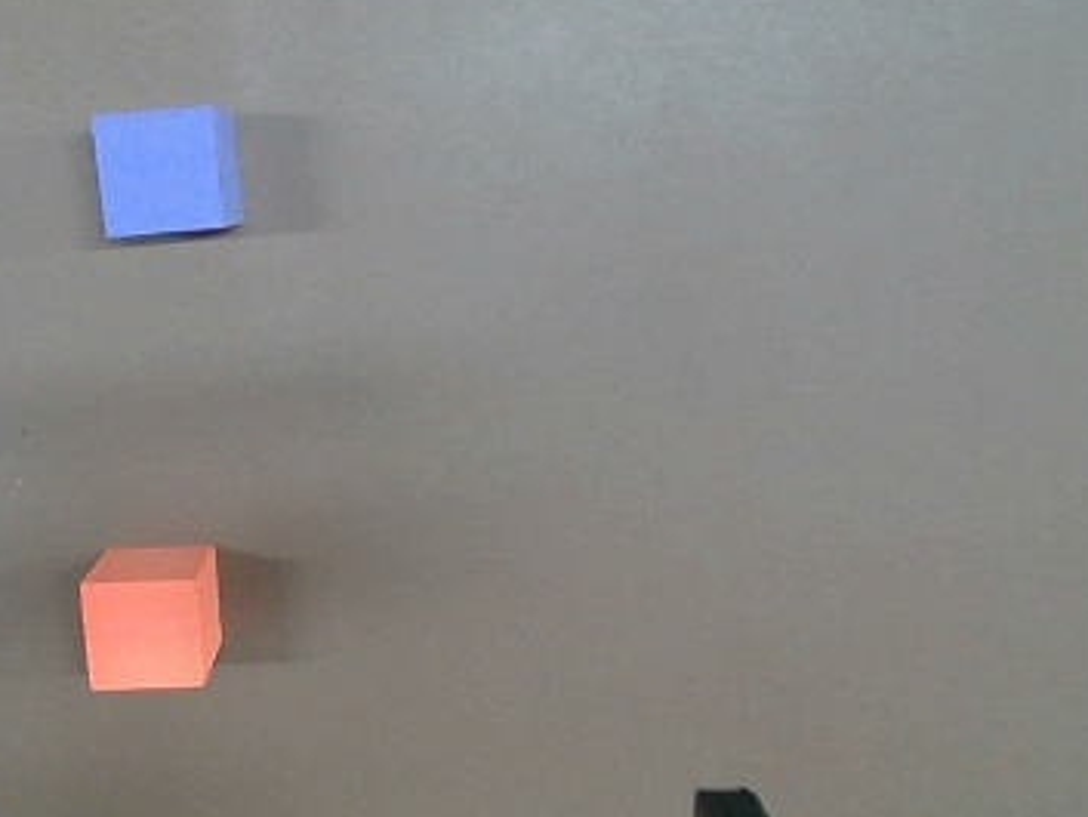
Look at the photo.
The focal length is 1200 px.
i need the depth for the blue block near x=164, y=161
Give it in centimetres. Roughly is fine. about 59 centimetres
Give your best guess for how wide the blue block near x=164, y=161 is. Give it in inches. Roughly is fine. about 3 inches
